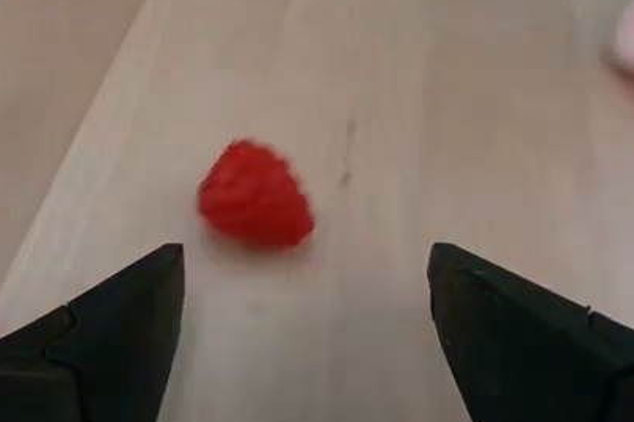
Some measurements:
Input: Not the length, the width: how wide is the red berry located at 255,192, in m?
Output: 0.028 m
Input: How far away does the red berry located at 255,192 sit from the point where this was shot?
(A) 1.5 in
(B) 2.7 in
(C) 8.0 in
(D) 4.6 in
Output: (D)
